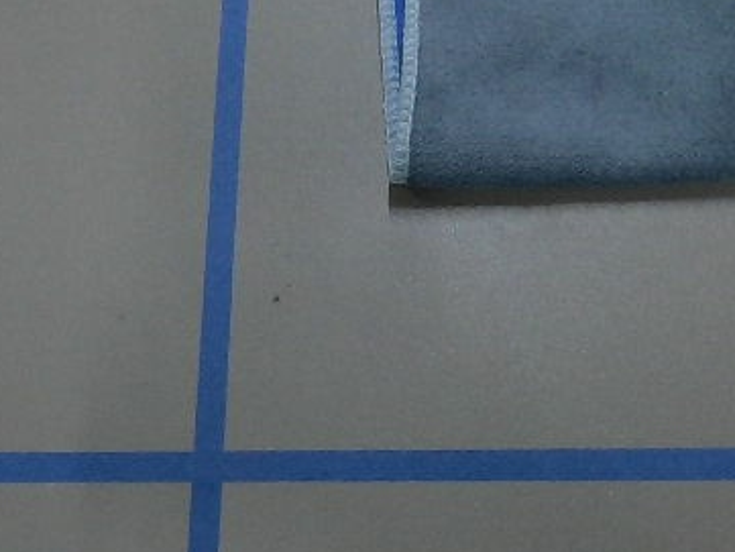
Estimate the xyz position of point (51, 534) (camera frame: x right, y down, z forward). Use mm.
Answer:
(-103, 84, 299)

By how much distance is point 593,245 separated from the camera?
12.46 inches

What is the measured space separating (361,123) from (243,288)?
72 mm

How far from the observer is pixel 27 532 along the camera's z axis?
30.0cm

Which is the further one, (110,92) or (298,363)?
(110,92)

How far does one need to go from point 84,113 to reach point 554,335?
0.614ft

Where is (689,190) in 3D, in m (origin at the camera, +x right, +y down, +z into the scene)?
(0.107, -0.028, 0.320)

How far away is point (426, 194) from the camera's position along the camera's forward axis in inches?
12.88

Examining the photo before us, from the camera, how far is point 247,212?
13.00 inches

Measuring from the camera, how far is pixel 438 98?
0.322 metres

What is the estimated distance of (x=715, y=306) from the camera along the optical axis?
0.306 m

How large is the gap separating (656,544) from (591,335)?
6.9 cm

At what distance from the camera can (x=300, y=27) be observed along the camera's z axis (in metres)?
0.352

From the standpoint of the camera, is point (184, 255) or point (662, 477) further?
point (184, 255)

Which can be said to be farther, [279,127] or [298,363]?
[279,127]

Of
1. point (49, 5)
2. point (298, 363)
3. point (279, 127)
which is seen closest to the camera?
point (298, 363)

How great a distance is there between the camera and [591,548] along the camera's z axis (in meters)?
0.285

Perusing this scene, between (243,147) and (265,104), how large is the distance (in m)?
0.018

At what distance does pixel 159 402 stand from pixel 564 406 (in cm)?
13.3

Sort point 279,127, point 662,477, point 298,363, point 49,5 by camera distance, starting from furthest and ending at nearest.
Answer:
point 49,5
point 279,127
point 298,363
point 662,477

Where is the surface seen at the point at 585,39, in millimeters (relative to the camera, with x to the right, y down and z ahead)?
(74, -80, 329)

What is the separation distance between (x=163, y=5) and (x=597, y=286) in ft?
0.626

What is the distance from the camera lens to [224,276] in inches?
12.73
